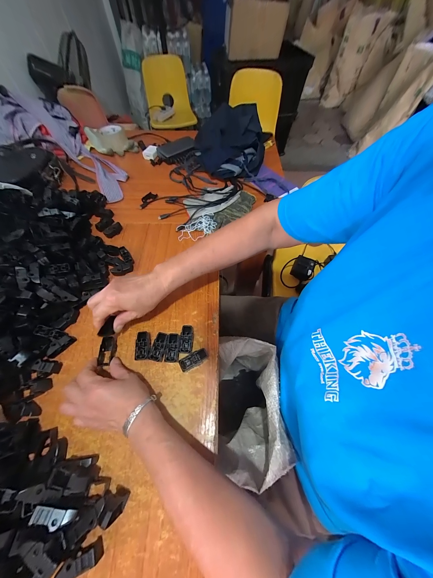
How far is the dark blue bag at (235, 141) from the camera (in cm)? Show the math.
Edges: (226, 104), (226, 179)
Actual size ≈ 24.7 cm
Apparent size = 179 − 104 = 75 px
Focal length ≈ 200 px
Distance from the camera = focal length × actual size ÷ apparent size = 200 × 24.7 ÷ 75 = 65.9 cm
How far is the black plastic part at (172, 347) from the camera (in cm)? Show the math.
Edges: (174, 333), (170, 362)
Actual size ≈ 5.4 cm
Apparent size = √((174 − 170)² + (362 − 333)²) = 29 px
Distance from the camera = focal length × actual size ÷ apparent size = 200 × 5.4 ÷ 29 = 37.2 cm
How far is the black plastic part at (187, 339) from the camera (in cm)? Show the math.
Edges: (187, 325), (185, 353)
Actual size ≈ 5.3 cm
Apparent size = √((187 − 185)² + (353 − 325)²) = 28 px
Distance from the camera = focal length × actual size ÷ apparent size = 200 × 5.3 ÷ 28 = 37.9 cm
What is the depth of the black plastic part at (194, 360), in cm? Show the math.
Edges: (180, 366), (207, 353)
Actual size ≈ 5.4 cm
Apparent size = √((207 − 180)² + (366 − 353)²) = 30 px
Distance from the camera = focal length × actual size ÷ apparent size = 200 × 5.4 ÷ 30 = 36.0 cm
